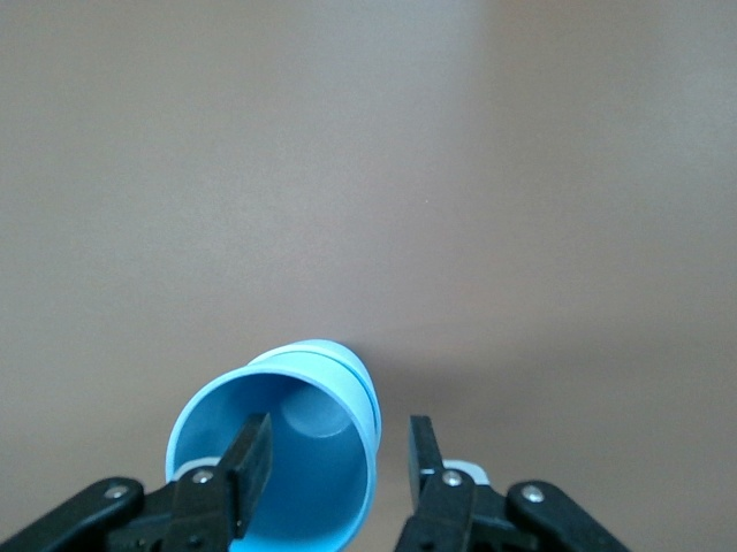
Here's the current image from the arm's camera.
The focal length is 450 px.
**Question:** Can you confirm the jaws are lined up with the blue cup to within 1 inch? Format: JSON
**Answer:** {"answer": false}

